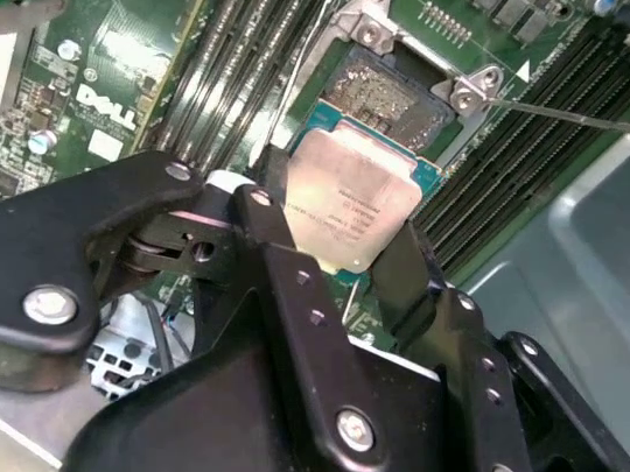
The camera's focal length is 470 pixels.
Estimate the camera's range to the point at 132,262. 9.8 centimetres.
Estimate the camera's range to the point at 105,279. 9.2 centimetres.
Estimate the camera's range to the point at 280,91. 19.0 centimetres.
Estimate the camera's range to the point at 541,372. 10.7 centimetres.
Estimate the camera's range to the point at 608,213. 19.2 centimetres.
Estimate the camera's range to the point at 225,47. 17.9 centimetres.
